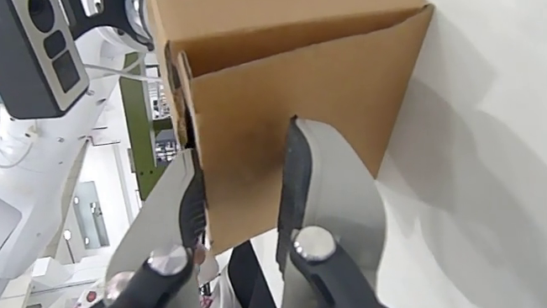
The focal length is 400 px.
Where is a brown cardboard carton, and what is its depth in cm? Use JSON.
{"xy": [276, 26], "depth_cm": 11.0}
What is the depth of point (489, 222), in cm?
10.9
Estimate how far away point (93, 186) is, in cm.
666.1
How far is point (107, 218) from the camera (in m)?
6.59
